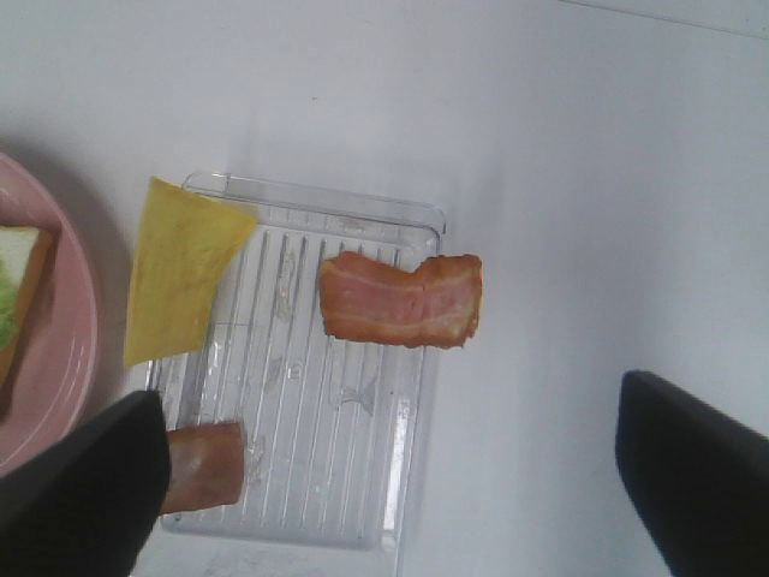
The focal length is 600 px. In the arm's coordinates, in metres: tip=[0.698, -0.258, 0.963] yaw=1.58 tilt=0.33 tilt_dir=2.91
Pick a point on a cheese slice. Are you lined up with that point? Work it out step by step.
Cheese slice: at (190, 235)
Spot straight below the gripper: (342, 303)
Offset right in the image ≈ -0.075 m
Offset up in the image ≈ 0.037 m
Image right, in the arm's axes = (cos(yaw), sin(yaw)) = (cos(1.58), sin(1.58)) = (-0.009, 1.000)
Image up, in the arm's axes = (-sin(yaw), cos(yaw)) = (-1.000, -0.009)
Move = offset right · image right + offset up · image up = -0.075 · (-0.009, 1.000) + 0.037 · (-1.000, -0.009) = (-0.036, -0.075) m
Target = tip + move = (0.698, -0.258) + (-0.036, -0.075) = (0.662, -0.333) m
Distance to move = √((-0.036)² + (-0.075)²) = 0.083 m
Lined up (within 0.02 m)? 0.083 ≥ 0.02, so no
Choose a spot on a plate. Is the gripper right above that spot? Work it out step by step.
Plate: at (43, 393)
Spot straight below the gripper: (342, 303)
Offset right in the image ≈ -0.156 m
Offset up in the image ≈ -0.048 m
Image right, in the arm's axes = (cos(yaw), sin(yaw)) = (cos(1.58), sin(1.58)) = (-0.009, 1.000)
Image up, in the arm's axes = (-sin(yaw), cos(yaw)) = (-1.000, -0.009)
Move = offset right · image right + offset up · image up = -0.156 · (-0.009, 1.000) + (-0.048) · (-1.000, -0.009) = (0.049, -0.156) m
Target = tip + move = (0.698, -0.258) + (0.049, -0.156) = (0.747, -0.414) m
Distance to move = √(0.049² + (-0.156)²) = 0.164 m
Lined up (within 0.02 m)? 0.164 ≥ 0.02, so no
